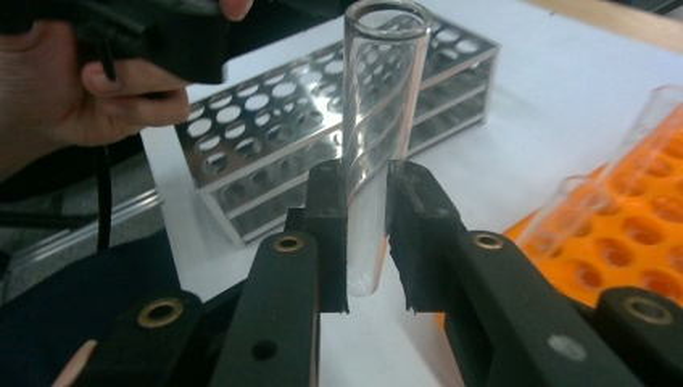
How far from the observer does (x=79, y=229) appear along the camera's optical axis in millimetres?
1250

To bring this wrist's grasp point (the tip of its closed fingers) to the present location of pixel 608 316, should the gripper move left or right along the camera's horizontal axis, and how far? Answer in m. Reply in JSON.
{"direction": "right", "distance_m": 0.034}

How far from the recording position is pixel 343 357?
0.684 feet

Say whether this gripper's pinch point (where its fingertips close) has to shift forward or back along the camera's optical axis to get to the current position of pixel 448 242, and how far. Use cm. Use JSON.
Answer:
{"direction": "back", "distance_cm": 3.7}

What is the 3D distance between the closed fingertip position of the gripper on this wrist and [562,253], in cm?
12.6

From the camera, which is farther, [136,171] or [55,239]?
[136,171]

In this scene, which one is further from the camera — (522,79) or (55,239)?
(55,239)

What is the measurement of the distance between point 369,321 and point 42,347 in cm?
28.3

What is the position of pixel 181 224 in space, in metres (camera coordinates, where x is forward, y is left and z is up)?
(0.298, 0.136, -0.027)

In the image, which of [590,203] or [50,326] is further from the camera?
[50,326]

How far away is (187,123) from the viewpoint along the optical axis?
262 millimetres

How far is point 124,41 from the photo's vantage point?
0.103 metres

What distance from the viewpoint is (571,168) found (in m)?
0.272

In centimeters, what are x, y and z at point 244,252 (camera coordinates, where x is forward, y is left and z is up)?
(26.9, 7.4, -4.5)

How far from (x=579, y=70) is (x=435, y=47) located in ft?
0.582

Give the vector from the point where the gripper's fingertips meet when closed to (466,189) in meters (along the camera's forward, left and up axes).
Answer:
(0.162, -0.089, 0.009)

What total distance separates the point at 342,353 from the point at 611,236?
16.1 cm

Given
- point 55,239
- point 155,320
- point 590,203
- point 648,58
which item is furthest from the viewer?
point 55,239

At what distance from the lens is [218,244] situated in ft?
0.912

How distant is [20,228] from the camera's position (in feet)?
3.863

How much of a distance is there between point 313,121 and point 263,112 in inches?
1.66

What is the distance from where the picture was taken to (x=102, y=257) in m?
0.353

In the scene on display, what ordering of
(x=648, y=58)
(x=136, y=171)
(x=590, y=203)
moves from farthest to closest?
(x=136, y=171) > (x=648, y=58) > (x=590, y=203)

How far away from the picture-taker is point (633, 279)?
165mm

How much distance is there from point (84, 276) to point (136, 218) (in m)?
1.023

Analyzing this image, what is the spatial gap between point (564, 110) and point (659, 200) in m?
0.149

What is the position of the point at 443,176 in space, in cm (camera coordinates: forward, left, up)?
(28.6, -8.4, 1.4)
